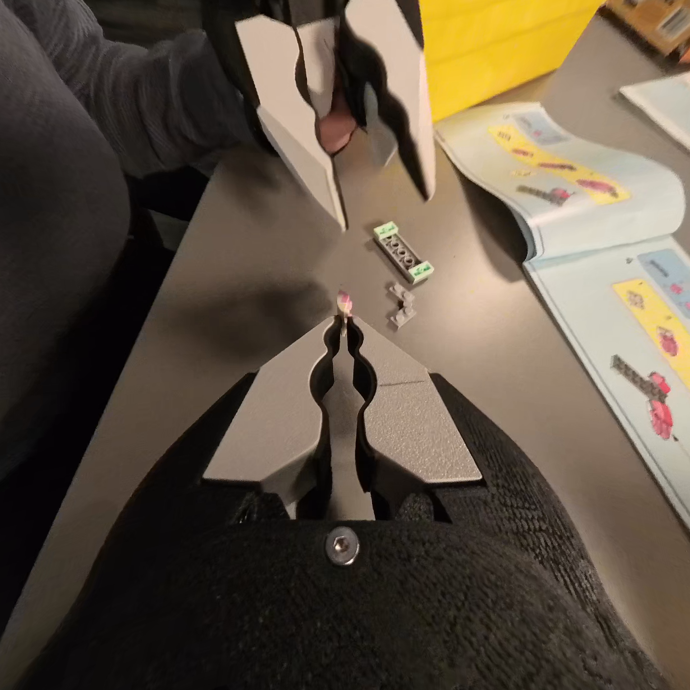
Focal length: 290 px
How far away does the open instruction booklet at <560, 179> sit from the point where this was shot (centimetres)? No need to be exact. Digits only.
22
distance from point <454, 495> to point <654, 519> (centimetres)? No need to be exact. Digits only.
16
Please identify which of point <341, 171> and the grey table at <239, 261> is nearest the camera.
grey table at <239, 261>
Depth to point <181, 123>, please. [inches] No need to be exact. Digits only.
9
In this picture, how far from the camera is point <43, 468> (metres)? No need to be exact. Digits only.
0.23
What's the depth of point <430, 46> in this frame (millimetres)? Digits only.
198
